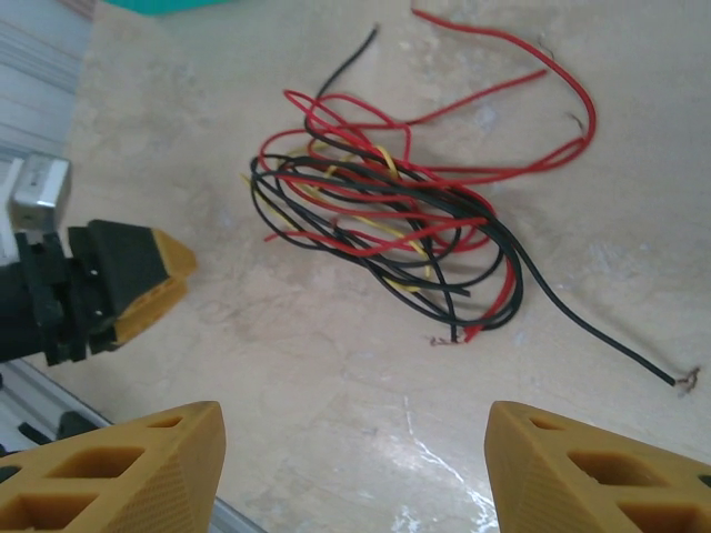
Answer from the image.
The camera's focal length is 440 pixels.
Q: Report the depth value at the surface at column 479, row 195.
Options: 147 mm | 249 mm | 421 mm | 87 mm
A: 249 mm
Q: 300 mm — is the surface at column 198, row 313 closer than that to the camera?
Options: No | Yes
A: No
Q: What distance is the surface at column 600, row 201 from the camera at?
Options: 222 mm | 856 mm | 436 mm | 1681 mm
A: 222 mm
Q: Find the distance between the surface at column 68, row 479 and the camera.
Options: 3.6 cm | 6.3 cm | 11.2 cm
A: 6.3 cm
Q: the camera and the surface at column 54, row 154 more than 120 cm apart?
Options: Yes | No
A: No
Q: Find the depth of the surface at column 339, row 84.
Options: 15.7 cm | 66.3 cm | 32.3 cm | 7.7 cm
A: 32.3 cm
